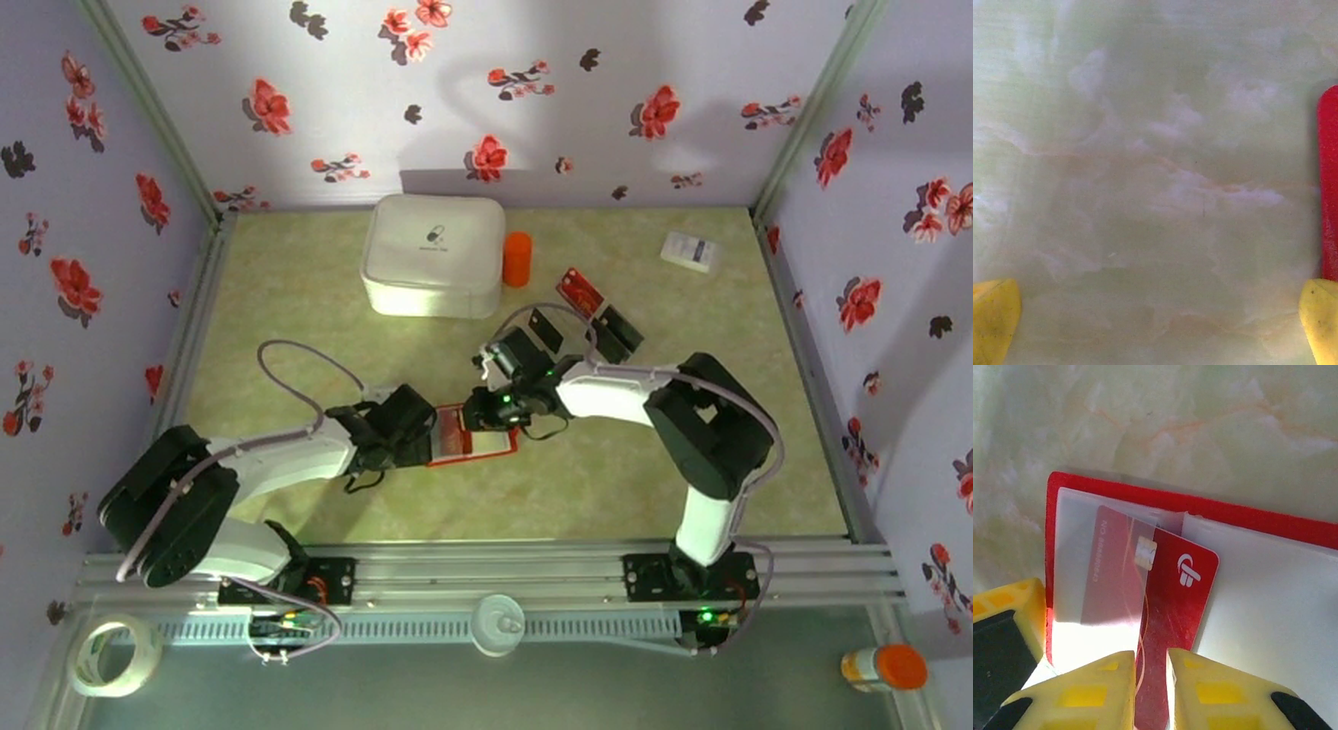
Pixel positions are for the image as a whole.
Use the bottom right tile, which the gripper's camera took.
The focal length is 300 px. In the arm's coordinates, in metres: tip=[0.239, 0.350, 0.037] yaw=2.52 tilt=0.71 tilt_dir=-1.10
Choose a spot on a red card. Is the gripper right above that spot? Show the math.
Red card: at (1162, 585)
Spot straight below the gripper: (1179, 643)
Error right in the picture ≈ -0.007 m
Error up in the picture ≈ 0.021 m
Picture right, in the arm's axes = (cos(yaw), sin(yaw)) = (cos(2.52), sin(2.52)) = (-0.813, 0.582)
Picture up, in the arm's axes = (-sin(yaw), cos(yaw)) = (-0.582, -0.813)
Move = error right * picture right + error up * picture up = -0.007 * (-0.813, 0.582) + 0.021 * (-0.582, -0.813) = (-0.007, -0.021) m
Goal = tip + move = (0.239, 0.350) + (-0.007, -0.021) = (0.232, 0.329) m
Distance to move = sqrt((-0.007)^2 + (-0.021)^2) = 0.022 m
Lined up (within 0.02 m)? 0.022 >= 0.02, so no
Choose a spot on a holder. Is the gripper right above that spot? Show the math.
Holder: at (1280, 528)
Spot straight below the gripper: (1179, 643)
Error right in the picture ≈ 0.031 m
Error up in the picture ≈ 0.042 m
Picture right, in the arm's axes = (cos(yaw), sin(yaw)) = (cos(2.52), sin(2.52)) = (-0.813, 0.582)
Picture up, in the arm's axes = (-sin(yaw), cos(yaw)) = (-0.582, -0.813)
Move = error right * picture right + error up * picture up = 0.031 * (-0.813, 0.582) + 0.042 * (-0.582, -0.813) = (-0.050, -0.016) m
Goal = tip + move = (0.239, 0.350) + (-0.050, -0.016) = (0.189, 0.334) m
Distance to move = sqrt((-0.050)^2 + (-0.016)^2) = 0.052 m
Lined up (within 0.02 m)? 0.052 >= 0.02, so no
